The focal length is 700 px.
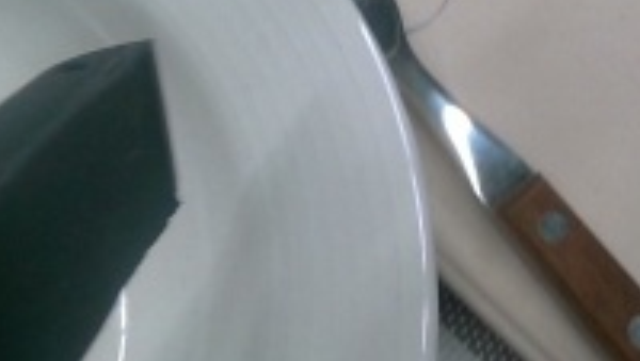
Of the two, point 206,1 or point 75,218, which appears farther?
point 206,1

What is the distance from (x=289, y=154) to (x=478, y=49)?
5.9 cm

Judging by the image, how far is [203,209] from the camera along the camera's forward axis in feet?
0.47

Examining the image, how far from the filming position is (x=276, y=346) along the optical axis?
4.85 inches

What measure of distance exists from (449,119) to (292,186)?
0.05 metres

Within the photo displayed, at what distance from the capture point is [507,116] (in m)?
0.16

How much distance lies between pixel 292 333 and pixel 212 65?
52 millimetres

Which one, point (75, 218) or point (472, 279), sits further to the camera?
point (472, 279)

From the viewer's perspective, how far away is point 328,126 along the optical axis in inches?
4.99

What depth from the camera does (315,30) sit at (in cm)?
13.0

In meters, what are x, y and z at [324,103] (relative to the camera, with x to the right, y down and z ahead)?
(0.001, -0.014, 0.128)

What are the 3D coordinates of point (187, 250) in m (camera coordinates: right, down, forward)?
(-0.025, 0.014, 0.145)

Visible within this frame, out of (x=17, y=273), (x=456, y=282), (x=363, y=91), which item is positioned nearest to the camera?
(x=17, y=273)

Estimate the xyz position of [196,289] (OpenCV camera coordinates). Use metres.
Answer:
(-0.023, 0.021, 0.143)

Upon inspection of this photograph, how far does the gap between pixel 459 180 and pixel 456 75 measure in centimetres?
2.6

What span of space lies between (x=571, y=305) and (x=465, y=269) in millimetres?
23

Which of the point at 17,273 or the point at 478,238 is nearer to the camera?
the point at 17,273

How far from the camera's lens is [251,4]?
0.439 feet

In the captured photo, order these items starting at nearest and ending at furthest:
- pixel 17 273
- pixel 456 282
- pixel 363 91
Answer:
1. pixel 17 273
2. pixel 363 91
3. pixel 456 282

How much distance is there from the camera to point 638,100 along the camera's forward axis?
0.15 meters

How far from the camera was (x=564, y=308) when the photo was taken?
0.466 ft

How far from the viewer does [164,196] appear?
0.09m
